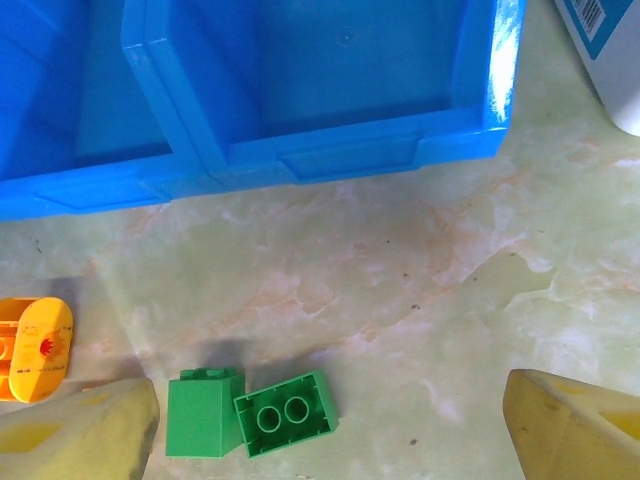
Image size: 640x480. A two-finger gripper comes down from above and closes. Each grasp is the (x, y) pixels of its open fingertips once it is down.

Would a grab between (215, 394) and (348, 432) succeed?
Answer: No

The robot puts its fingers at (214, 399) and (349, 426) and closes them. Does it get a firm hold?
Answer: No

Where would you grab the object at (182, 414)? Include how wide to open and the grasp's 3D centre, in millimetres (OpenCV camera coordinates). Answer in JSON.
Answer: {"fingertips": [[259, 470], [262, 361]], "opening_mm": 58, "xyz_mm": [-35, 99, 220]}

